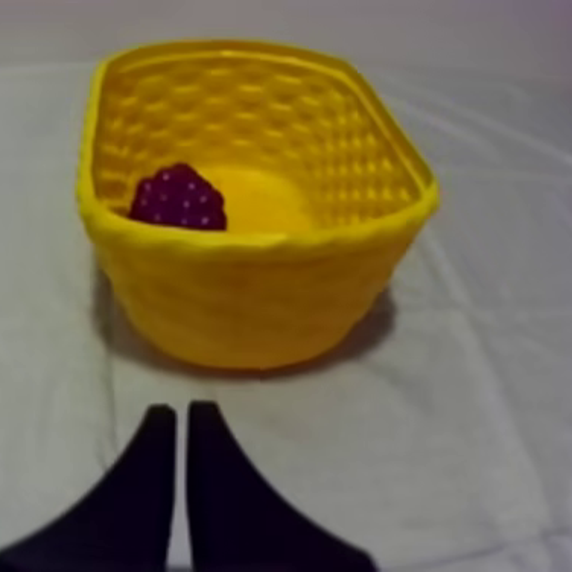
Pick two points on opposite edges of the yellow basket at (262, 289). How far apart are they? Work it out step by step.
Actual size ≈ 15.7 cm
Edges: (76, 191), (426, 220)
Apparent size = sqrt((426 - 76)^2 + (220 - 191)^2) = 351 px
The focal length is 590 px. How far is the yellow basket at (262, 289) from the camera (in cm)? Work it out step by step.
Distance = focal length * actual size / apparent size = 590 * 15.7 / 351 = 26.4 cm
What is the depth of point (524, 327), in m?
0.348
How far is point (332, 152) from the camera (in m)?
0.398
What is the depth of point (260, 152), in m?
0.439
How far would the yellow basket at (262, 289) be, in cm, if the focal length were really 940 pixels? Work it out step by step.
Distance = focal length * actual size / apparent size = 940 * 15.7 / 351 = 42.0 cm
